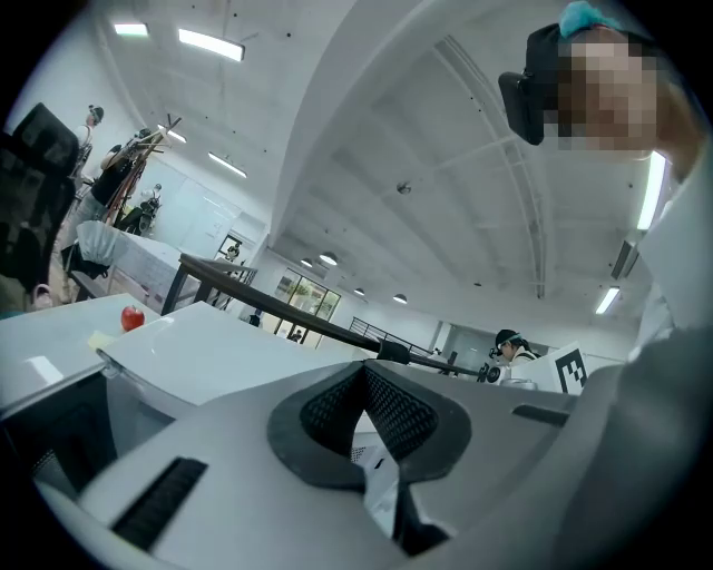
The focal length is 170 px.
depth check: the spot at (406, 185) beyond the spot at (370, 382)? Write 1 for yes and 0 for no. 1
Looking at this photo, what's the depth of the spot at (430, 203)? 2.65 meters.
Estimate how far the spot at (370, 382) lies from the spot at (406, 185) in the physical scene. 2.45 meters.
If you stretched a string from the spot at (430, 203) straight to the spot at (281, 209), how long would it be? 2.52 meters.
